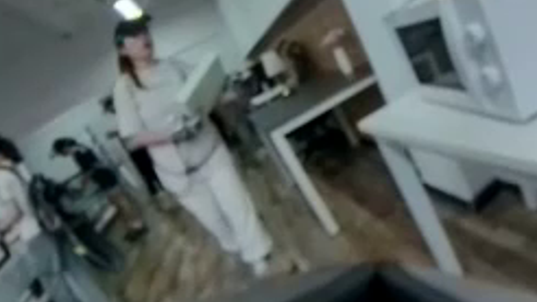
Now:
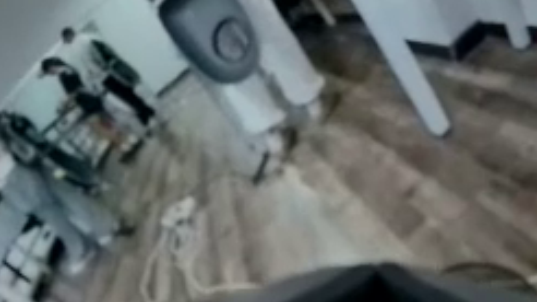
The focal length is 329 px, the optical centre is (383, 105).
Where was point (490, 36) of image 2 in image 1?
[505, 192]
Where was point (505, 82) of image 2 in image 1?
[518, 243]
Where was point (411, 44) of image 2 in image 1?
[430, 190]
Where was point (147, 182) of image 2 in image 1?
[156, 272]
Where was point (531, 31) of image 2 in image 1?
out of view
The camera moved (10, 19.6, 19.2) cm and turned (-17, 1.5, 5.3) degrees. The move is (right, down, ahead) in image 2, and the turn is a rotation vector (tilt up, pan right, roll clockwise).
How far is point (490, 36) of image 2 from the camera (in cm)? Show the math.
Match in image 1: (505, 192)
Lens distortion: too large to triangulate
Estimated depth ≈ 135.2 cm
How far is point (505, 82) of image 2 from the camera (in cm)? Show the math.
Match in image 1: (518, 243)
Lens distortion: too large to triangulate
Estimated depth ≈ 109.9 cm
